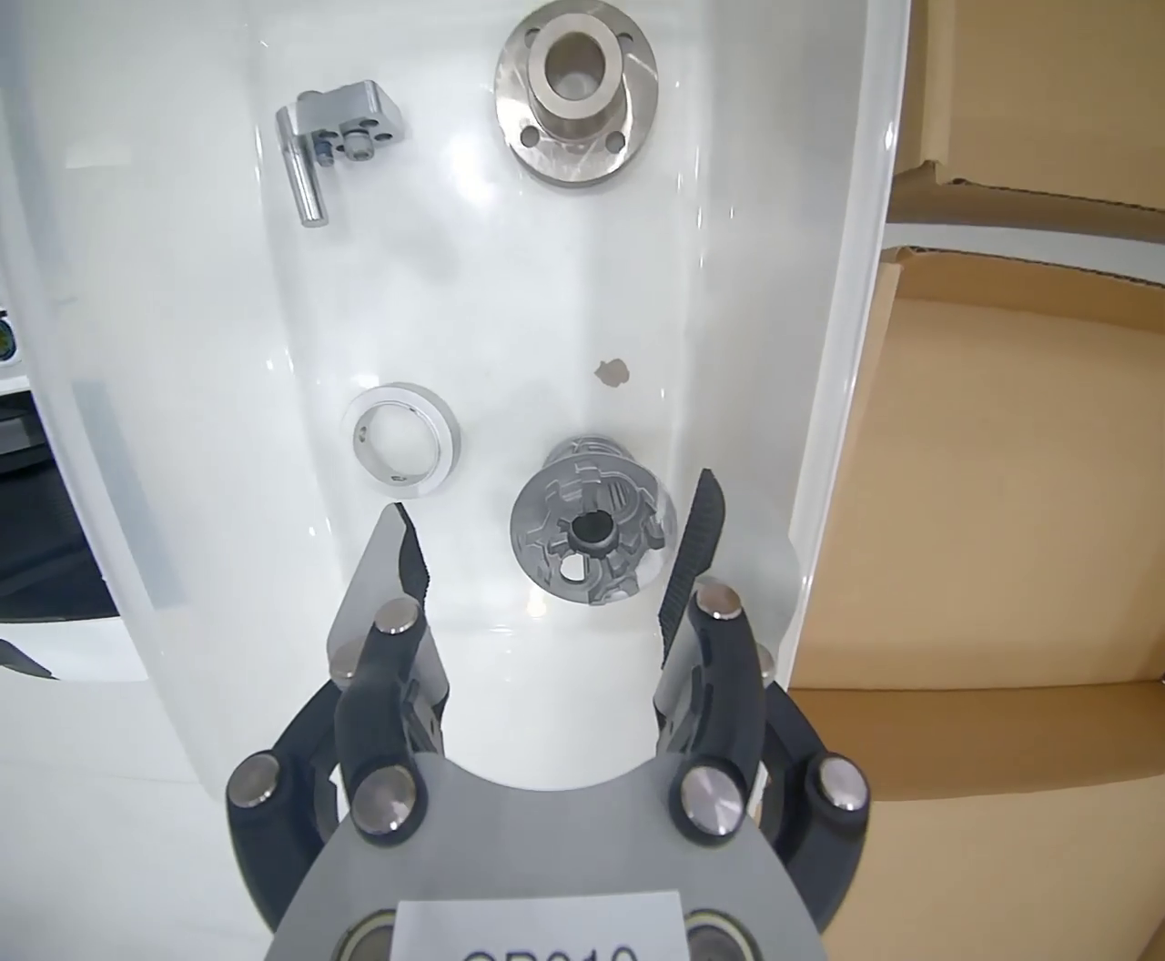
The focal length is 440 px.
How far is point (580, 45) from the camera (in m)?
0.14
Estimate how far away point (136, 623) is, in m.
0.13
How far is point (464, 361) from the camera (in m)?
0.19
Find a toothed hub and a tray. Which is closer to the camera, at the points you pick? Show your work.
Toothed hub: pixel (592, 547), depth: about 15.7 cm
Tray: pixel (846, 273), depth: about 9.4 cm
Compare the depths: 9.4 < 15.7
Closer: tray
